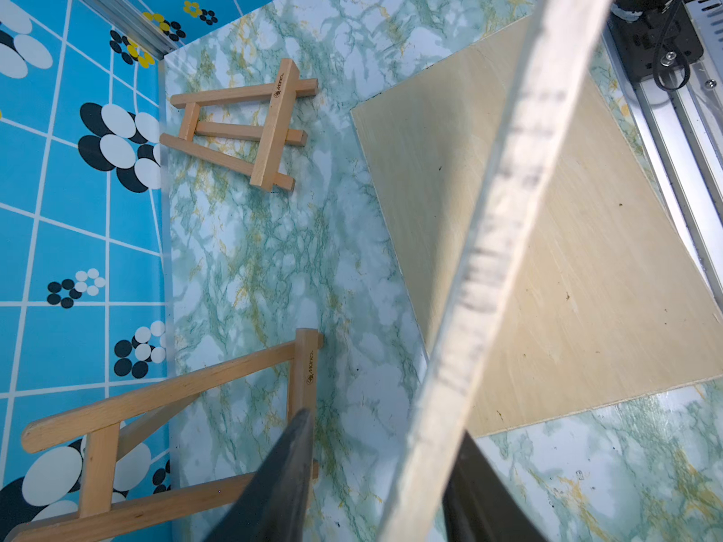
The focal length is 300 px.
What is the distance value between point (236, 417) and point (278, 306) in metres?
0.164

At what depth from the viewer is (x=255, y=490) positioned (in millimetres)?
66

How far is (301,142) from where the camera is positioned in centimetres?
46.6

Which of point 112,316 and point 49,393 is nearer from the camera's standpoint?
point 49,393

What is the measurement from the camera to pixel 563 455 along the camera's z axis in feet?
1.098

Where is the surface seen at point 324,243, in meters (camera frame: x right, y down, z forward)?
(-0.053, -0.040, 0.448)

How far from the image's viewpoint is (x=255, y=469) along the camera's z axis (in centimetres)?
44.7

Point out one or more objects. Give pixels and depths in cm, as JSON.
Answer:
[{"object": "small wooden easel", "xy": [243, 127], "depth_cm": 49.8}]

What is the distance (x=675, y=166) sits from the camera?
32.4 centimetres

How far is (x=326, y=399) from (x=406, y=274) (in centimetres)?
19.4

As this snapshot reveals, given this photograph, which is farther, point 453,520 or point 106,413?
point 106,413

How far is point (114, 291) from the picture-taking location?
0.479 m

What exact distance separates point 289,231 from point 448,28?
0.363 m

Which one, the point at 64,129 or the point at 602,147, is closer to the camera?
the point at 602,147

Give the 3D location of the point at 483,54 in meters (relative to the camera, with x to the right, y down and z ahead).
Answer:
(0.166, -0.277, 0.396)

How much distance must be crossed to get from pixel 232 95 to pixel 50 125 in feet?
0.824

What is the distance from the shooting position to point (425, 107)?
41.3cm

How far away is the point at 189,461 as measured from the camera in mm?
481
